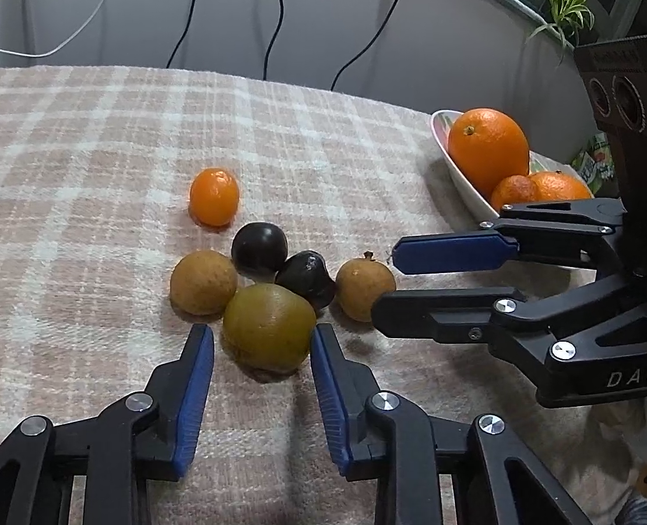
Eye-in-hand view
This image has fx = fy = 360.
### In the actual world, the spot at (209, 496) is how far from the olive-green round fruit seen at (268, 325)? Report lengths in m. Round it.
0.06

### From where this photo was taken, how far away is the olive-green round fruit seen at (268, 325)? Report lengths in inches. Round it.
5

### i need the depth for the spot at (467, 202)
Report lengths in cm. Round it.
24

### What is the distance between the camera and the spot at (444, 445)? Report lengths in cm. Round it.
7

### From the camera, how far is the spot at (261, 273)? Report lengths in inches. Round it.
6

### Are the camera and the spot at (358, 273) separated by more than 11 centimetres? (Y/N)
Y

